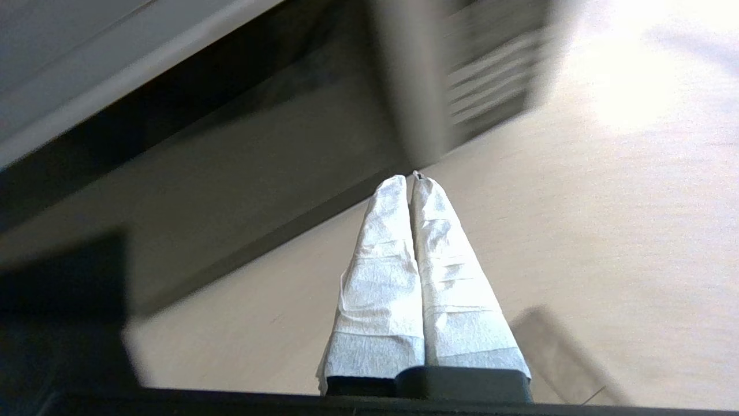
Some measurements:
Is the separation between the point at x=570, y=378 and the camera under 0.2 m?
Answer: no
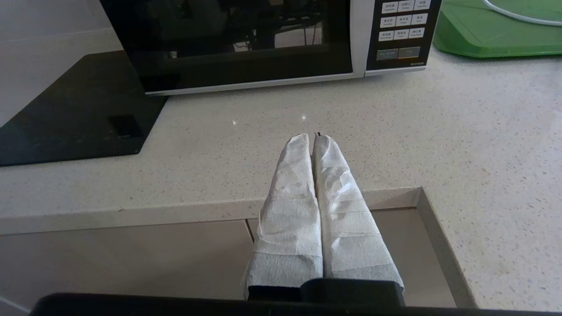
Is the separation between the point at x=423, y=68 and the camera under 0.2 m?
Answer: no
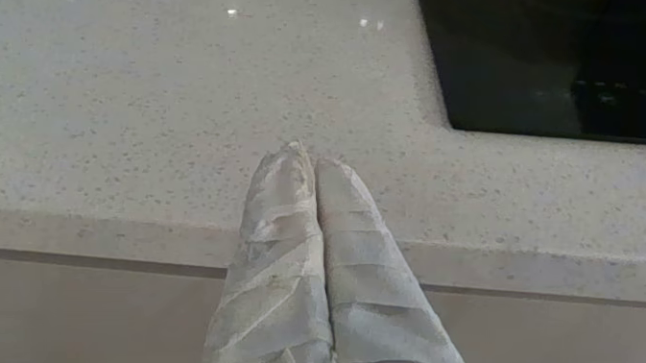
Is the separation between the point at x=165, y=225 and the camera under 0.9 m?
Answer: yes
